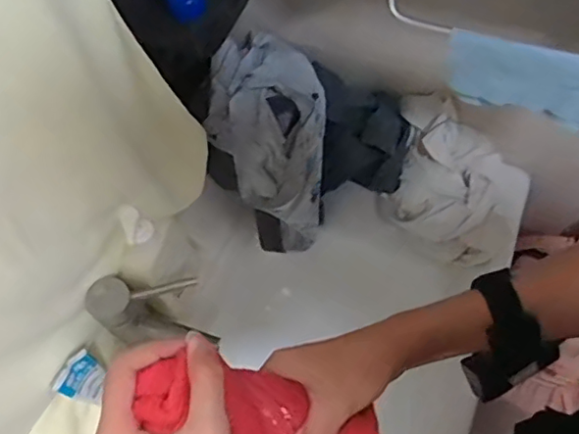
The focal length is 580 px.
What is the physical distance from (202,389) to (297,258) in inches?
19.68

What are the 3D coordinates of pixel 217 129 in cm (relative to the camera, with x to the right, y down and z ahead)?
(-9.0, -11.0, 73.4)

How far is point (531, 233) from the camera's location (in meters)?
0.896

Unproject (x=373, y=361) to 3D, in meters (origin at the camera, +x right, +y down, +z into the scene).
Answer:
(0.057, 0.098, 0.387)

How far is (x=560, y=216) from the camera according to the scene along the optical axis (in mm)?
844

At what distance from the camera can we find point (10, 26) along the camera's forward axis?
359mm

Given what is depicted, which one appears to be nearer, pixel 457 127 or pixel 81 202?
pixel 81 202

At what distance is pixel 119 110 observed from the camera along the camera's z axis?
506mm

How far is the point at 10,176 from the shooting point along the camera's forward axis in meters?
0.413

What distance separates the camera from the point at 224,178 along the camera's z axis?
0.809 meters

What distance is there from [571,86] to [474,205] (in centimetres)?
26.2

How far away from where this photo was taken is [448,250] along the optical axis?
755 mm

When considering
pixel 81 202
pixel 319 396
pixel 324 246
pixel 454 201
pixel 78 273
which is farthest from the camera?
pixel 324 246

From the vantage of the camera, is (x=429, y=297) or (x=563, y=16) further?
(x=429, y=297)

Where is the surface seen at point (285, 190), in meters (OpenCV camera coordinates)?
(-0.005, -0.034, 0.741)

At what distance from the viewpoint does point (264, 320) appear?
830mm

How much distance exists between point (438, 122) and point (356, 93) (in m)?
0.115

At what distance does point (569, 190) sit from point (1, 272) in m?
0.705

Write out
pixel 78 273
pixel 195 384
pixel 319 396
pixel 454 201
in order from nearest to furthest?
pixel 195 384 < pixel 319 396 < pixel 78 273 < pixel 454 201

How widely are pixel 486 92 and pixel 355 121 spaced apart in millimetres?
271

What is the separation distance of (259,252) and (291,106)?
0.214 metres

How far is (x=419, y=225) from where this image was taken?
76.1 cm

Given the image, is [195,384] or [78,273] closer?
[195,384]
